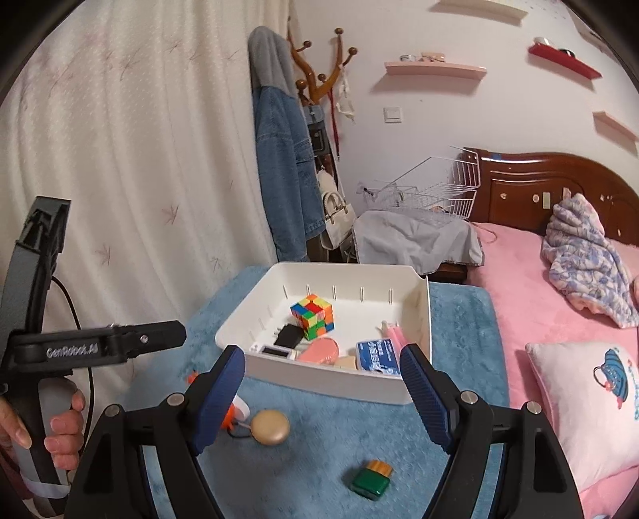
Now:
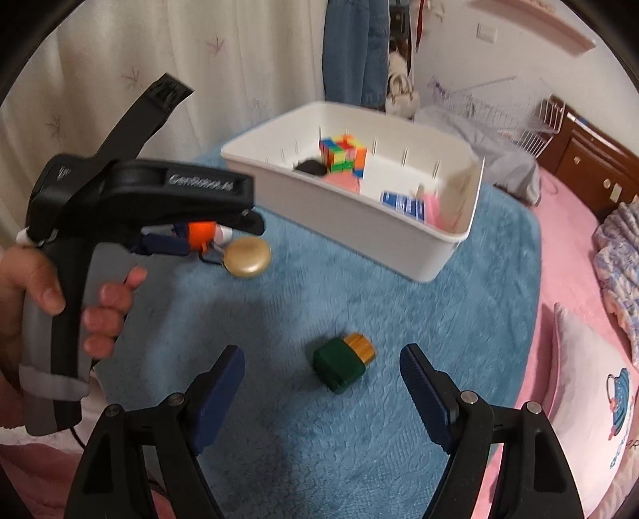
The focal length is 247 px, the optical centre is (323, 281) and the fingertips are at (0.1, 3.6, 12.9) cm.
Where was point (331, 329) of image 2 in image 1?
[355, 462]
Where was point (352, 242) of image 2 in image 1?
[347, 394]
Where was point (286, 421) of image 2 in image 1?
out of view
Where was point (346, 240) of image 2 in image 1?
[341, 394]
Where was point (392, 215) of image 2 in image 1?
[372, 376]
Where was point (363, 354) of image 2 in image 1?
[385, 472]
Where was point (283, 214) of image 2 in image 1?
[284, 384]
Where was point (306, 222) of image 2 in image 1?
[306, 387]
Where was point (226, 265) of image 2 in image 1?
[255, 437]
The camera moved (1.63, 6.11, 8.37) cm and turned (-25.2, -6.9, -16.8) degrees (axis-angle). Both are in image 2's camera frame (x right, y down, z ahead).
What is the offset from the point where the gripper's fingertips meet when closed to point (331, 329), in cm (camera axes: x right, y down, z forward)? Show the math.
Same point in image 1: (355, 462)
Lens distortion: too large to triangulate
Depth by eye ≈ 22.4 cm
Right of the camera ≈ 0.8 cm
Down from the camera ≈ 4.5 cm
From the fingertips = (right, down, depth) - fingertips = (0.8, 4.5, 22.4) - (0.1, 3.6, 12.9) = (0.7, 0.9, 9.5) cm
Between the fingers? no
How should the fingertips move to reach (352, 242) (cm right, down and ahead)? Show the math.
Same point in image 1: (347, 394)
Lens distortion: too large to triangulate
Depth by eye ≈ 26.0 cm
Right of the camera ≈ 3.2 cm
Down from the camera ≈ -4.2 cm
From the fingertips = (right, down, depth) - fingertips = (3.2, -4.2, 26.0) - (0.1, 3.6, 12.9) = (3.1, -7.8, 13.1) cm
Between the fingers? no
